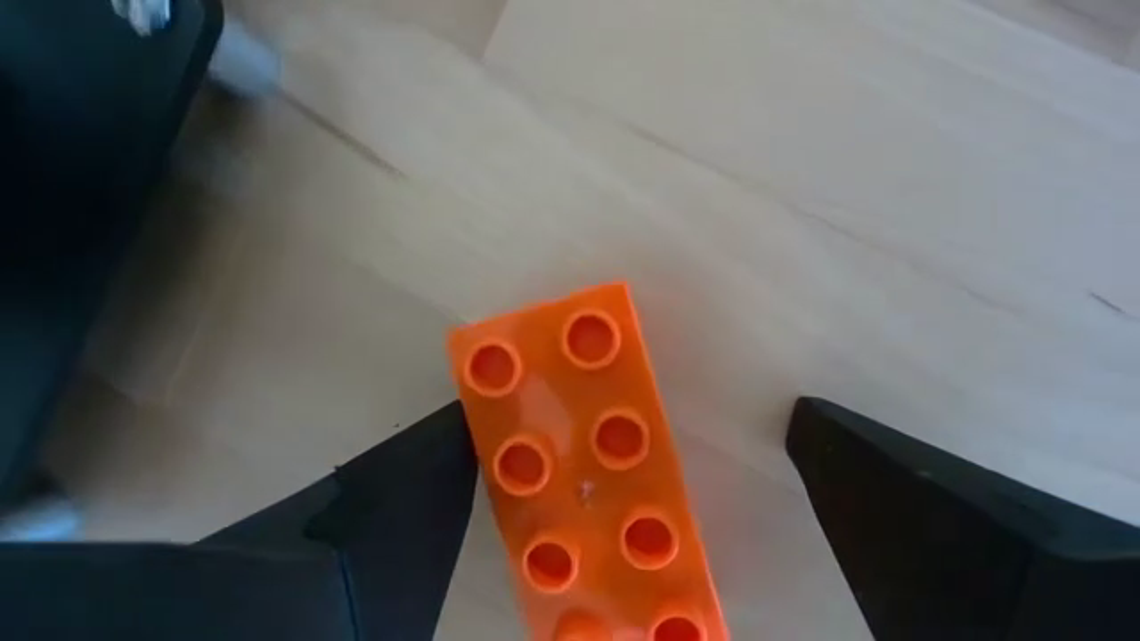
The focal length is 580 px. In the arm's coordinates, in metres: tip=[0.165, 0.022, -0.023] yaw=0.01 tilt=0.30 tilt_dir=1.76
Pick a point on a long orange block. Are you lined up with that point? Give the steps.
Long orange block: pixel (588, 472)
Going straight down, the gripper lands at: (628, 426)
Gap right in the picture ≈ -0.007 m
Gap up in the picture ≈ -0.002 m
Picture right, in the arm's axes = (cos(yaw), sin(yaw)) = (cos(0.01), sin(0.01)) = (1.000, 0.010)
Picture up, in the arm's axes = (-sin(yaw), cos(yaw)) = (-0.010, 1.000)
Move = gap right × picture right + gap up × picture up = -0.007 × (1.000, 0.010) + (-0.002) × (-0.010, 1.000) = (-0.007, -0.002) m
New position = tip + move = (0.165, 0.022) + (-0.007, -0.002) = (0.158, 0.020) m
Length of the move = √((-0.007)² + (-0.002)²) = 0.007 m
Lined up (within 0.02 m)? 0.007 < 0.02, so yes
